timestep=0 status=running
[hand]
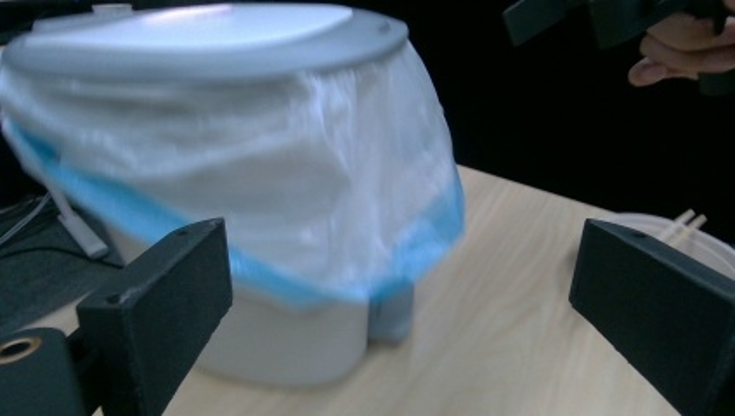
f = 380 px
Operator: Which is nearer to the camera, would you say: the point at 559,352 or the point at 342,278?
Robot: The point at 342,278.
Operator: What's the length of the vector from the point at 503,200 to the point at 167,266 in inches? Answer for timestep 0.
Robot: 19.8 inches.
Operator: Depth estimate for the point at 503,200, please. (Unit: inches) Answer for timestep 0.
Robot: 20.2 inches.
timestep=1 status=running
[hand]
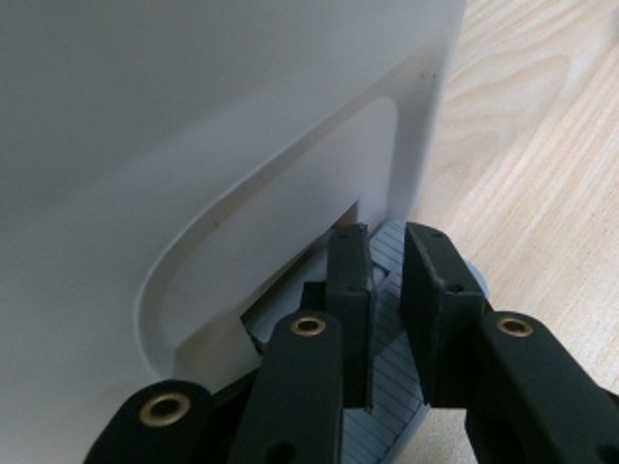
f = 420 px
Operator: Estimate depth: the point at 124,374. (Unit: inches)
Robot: 2.7 inches.
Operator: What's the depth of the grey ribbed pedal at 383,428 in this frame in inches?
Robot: 3.3 inches.
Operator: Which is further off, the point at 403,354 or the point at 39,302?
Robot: The point at 403,354.
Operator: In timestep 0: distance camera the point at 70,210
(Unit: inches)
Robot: 65.5 inches.
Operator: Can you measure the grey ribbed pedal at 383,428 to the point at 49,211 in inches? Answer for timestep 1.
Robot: 2.8 inches.
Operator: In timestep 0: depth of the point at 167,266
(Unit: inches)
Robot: 2.5 inches.
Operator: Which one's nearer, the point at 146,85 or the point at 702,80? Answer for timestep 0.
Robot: The point at 146,85.
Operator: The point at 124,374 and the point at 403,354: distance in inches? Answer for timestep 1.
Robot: 2.2 inches.
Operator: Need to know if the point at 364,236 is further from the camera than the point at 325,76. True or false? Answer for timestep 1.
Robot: True.
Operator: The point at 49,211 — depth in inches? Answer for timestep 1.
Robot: 1.9 inches.
